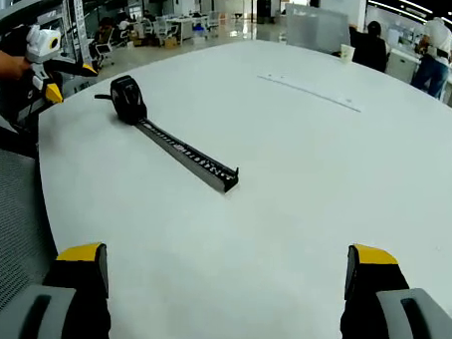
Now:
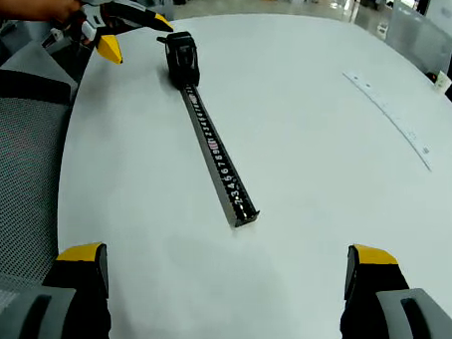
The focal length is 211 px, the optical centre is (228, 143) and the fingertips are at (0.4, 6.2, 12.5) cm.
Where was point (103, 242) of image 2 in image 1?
[102, 243]
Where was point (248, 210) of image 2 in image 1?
[229, 174]
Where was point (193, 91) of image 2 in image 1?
[145, 121]
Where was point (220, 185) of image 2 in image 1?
[199, 169]
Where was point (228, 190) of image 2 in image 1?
[207, 169]
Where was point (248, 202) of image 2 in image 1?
[225, 169]
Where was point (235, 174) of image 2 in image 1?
[206, 158]
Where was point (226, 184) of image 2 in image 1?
[203, 166]
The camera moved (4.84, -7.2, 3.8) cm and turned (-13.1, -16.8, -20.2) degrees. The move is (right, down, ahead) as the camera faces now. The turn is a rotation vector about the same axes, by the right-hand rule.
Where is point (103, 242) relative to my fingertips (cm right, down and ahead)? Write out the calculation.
In image 1: (102, 243)
Lens distortion: too large to triangulate
Estimated depth ≈ 18.0 cm
Right of the camera ≈ -13.5 cm
Down from the camera ≈ 10.7 cm
Offset = (right, down, depth) - fingertips = (-13.5, 10.7, 18.0) - (0.4, 6.2, 12.5) = (-13.9, 4.5, 5.5) cm
Between the fingers? no
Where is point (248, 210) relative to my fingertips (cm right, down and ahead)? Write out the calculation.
In image 1: (229, 174)
Lens distortion: small
Without the rotation = (229, 174) rotated by (13.1, 16.8, 20.2) degrees = (289, 136)
Shift in y = 136 - 210 = -74 px
Pixels from centre = 136 - 143 = -7 px
Depth = (focal length * move down - pixels from centre * move ahead) / shift = (211 * (-7.2) - (-7) * 3.8) / (-74) = (-1519.2 - (-26.6)) / (-74) = -1492.6 / (-74) = 20.2 cm
Right of the camera ≈ 2.1 cm
Down from the camera ≈ 6.7 cm
Offset = (right, down, depth) - fingertips = (2.1, 6.7, 20.2) - (0.4, 6.2, 12.5) = (1.7, 0.5, 7.7) cm
Between the fingers? no
